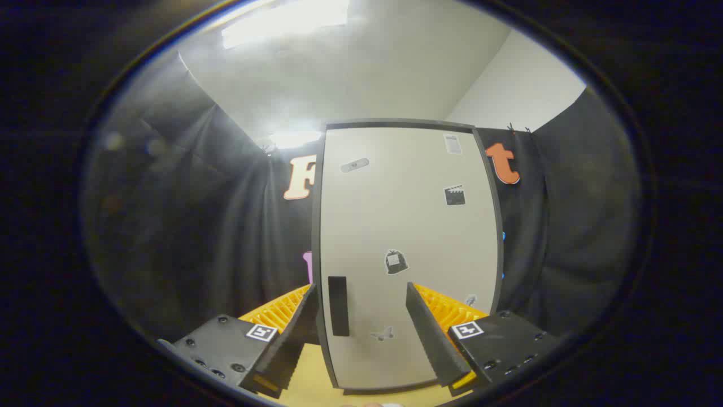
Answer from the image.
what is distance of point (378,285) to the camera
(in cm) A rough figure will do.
27 cm
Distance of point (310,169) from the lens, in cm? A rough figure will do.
98 cm
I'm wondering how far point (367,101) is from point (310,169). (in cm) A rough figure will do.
144 cm
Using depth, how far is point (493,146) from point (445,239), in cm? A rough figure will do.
98 cm
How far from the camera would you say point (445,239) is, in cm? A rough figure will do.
28 cm
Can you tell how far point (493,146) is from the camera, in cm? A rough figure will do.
85 cm
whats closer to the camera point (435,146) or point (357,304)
Point (357,304)
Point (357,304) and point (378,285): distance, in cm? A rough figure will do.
5 cm
